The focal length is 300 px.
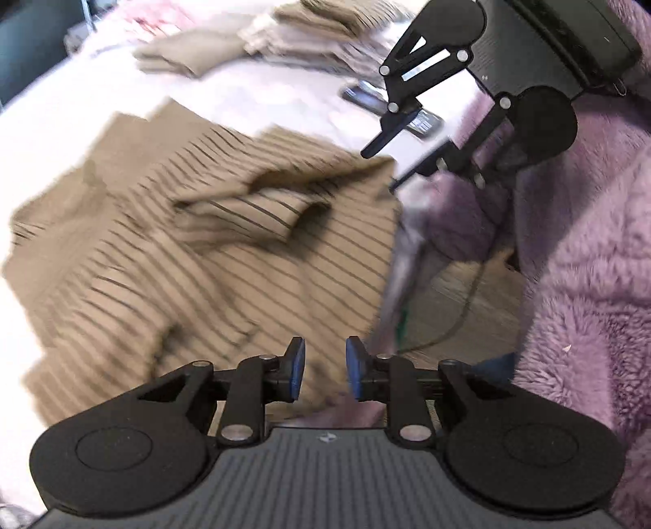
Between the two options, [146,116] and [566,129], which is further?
[146,116]

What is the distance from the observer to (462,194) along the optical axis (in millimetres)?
281

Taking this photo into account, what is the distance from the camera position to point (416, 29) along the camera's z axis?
0.146 m

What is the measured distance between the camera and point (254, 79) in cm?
43.7

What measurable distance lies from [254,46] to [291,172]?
420 mm

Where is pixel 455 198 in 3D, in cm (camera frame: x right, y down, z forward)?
(13.5, -7.6, 28.8)

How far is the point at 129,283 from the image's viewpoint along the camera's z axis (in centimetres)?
19.3

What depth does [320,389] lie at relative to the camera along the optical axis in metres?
0.194

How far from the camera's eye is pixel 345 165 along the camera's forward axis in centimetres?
27.9

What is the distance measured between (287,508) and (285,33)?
1.956ft

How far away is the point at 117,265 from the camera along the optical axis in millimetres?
222

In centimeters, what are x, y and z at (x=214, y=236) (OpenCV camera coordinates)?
(-8.6, -2.7, 22.4)

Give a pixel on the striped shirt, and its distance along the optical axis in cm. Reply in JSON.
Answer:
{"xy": [228, 252], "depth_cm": 23.0}

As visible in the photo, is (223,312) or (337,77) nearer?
(223,312)

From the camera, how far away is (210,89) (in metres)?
0.423

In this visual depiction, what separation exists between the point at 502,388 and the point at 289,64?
1.962 feet

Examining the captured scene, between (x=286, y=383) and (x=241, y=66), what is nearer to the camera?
(x=286, y=383)

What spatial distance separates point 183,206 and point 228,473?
0.778ft
